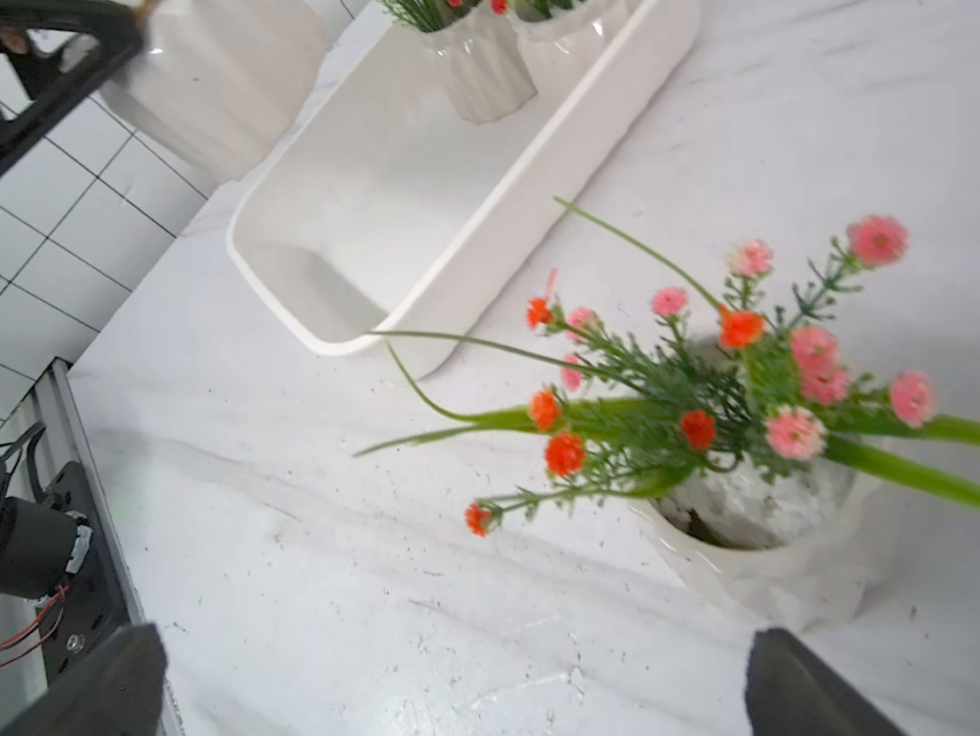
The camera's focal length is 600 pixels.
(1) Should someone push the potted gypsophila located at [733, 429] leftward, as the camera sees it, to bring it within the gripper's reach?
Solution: yes
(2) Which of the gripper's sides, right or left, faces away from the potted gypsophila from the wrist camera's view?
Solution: left
